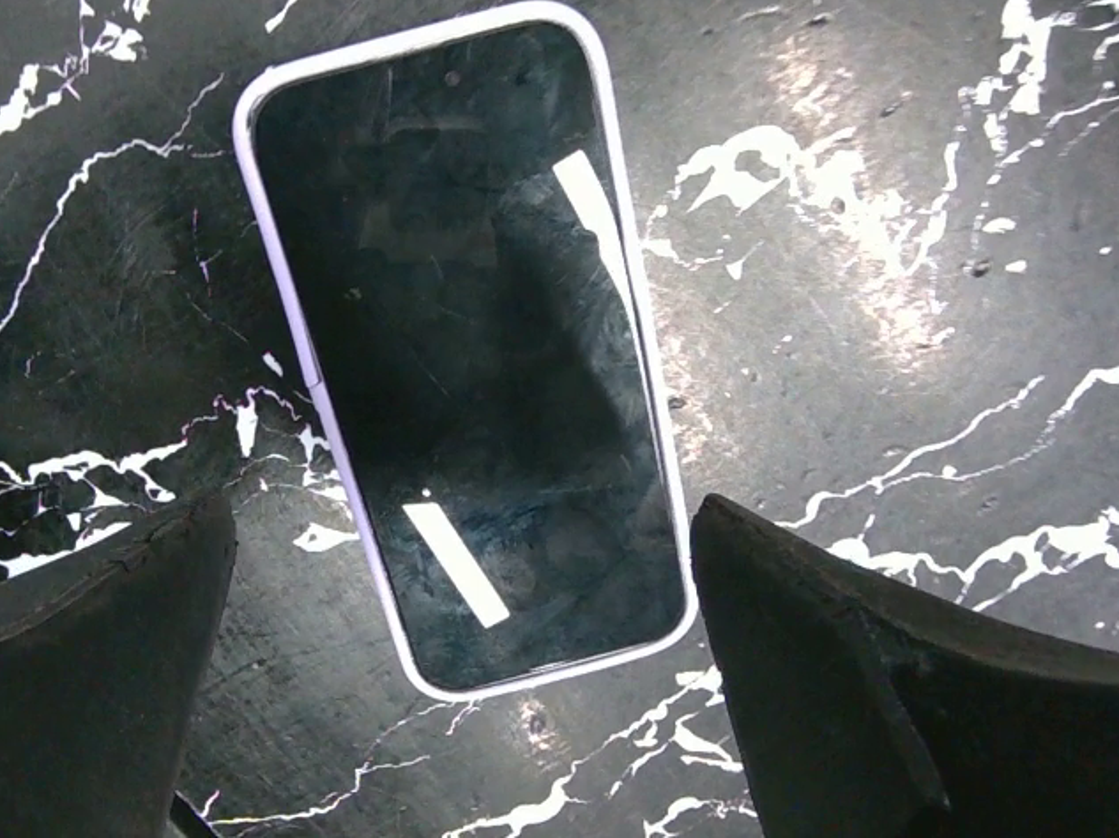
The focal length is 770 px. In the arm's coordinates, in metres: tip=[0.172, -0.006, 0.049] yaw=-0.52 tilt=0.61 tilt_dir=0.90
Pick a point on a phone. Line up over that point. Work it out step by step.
Phone: at (430, 152)
Going straight down, the gripper lands at: (447, 469)
Offset right in the image ≈ -0.003 m
Offset up in the image ≈ 0.067 m
Image right, in the arm's axes = (cos(yaw), sin(yaw)) = (cos(-0.52), sin(-0.52)) = (0.868, -0.497)
Image up, in the arm's axes = (-sin(yaw), cos(yaw)) = (0.497, 0.868)
Move = offset right × image right + offset up × image up = -0.003 × (0.868, -0.497) + 0.067 × (0.497, 0.868) = (0.031, 0.060) m
Target = tip + move = (0.172, -0.006) + (0.031, 0.060) = (0.203, 0.054) m
Length of the move = √(0.031² + 0.060²) = 0.068 m
Lined up already (within 0.02 m)? 0.068 ≥ 0.02, so no
